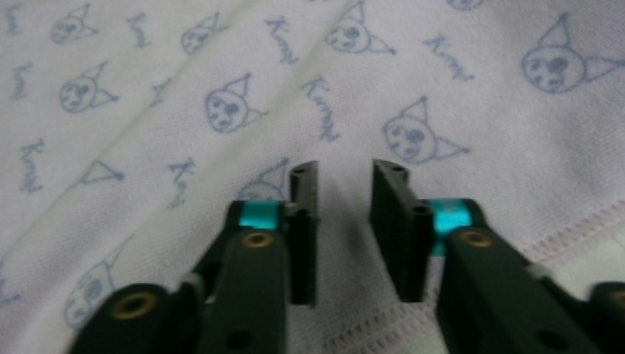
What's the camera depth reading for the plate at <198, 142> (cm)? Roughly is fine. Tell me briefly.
I don't see any plate in this image.

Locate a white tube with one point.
There isn't a white tube in this view.

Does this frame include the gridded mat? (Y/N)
N

Can the camera see the hem right now? (Y/N)
Y

